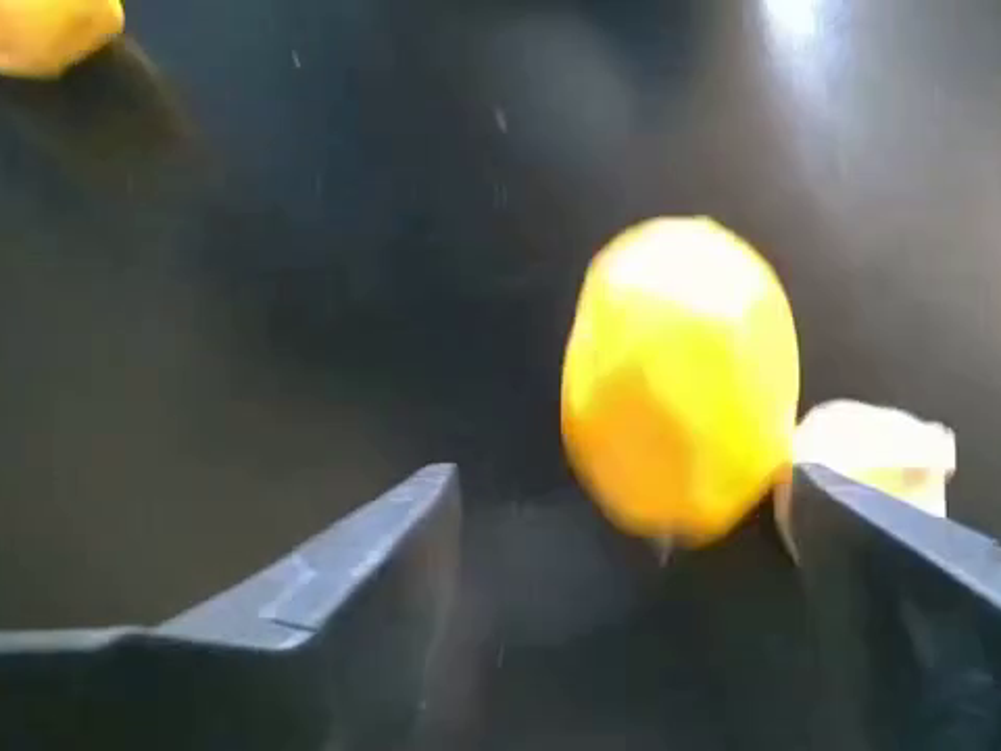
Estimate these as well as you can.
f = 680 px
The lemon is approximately 4.6 centimeters in width.
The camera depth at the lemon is 11.4 centimeters.
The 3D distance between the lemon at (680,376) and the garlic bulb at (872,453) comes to 4.9 centimeters.
